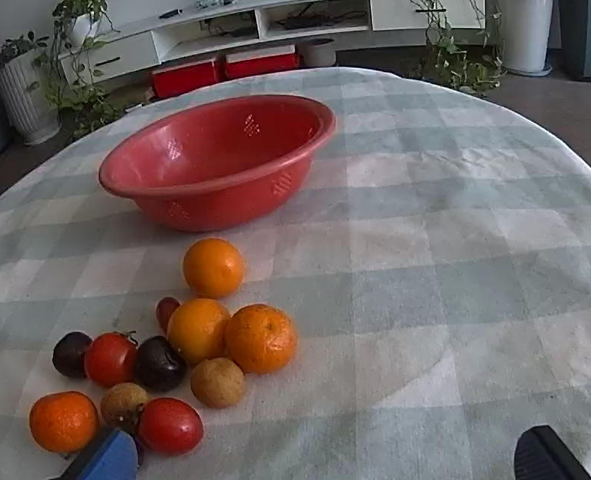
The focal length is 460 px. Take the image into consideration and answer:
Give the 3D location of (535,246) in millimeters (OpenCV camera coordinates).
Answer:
(162, 1, 283)

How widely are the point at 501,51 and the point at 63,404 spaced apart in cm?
225.7

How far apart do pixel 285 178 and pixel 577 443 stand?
253 millimetres

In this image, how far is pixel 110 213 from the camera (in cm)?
41.5

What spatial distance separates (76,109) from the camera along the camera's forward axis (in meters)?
2.10

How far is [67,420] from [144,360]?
0.06 meters

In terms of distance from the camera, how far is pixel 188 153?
443 mm

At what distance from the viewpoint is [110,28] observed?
2102mm

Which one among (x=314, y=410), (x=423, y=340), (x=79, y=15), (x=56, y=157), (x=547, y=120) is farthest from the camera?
(x=79, y=15)

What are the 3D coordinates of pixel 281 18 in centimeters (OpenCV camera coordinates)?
(-8.4, -111.6, 211.8)

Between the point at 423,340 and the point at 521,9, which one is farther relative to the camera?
the point at 521,9

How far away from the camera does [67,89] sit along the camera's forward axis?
81.51 inches

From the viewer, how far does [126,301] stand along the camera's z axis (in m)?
0.31

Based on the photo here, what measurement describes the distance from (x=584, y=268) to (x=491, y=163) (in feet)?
0.50

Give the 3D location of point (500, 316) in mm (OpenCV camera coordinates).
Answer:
(117, 42, 243)

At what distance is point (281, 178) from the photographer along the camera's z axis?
0.33 m

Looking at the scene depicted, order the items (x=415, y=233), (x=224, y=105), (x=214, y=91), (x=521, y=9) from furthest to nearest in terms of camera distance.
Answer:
(x=521, y=9), (x=214, y=91), (x=224, y=105), (x=415, y=233)

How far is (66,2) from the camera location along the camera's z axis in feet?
6.14

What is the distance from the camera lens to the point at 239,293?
295 millimetres

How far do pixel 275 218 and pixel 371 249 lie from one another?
0.08 metres

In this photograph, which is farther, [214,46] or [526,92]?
[214,46]

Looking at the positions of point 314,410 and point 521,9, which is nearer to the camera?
point 314,410

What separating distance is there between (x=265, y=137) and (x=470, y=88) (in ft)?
5.38
